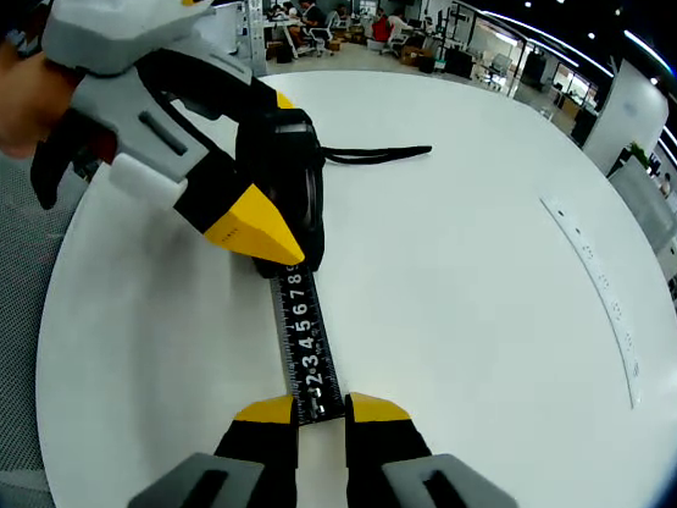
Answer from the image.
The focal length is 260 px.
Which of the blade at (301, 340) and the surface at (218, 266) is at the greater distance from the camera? The surface at (218, 266)
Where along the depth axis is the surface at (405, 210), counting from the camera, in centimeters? 20.3 centimeters
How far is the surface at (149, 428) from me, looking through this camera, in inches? 3.7 inches
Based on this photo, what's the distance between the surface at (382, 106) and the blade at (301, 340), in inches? 13.5 inches
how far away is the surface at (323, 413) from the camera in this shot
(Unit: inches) 4.1 inches
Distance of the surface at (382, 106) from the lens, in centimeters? 33.3 centimeters
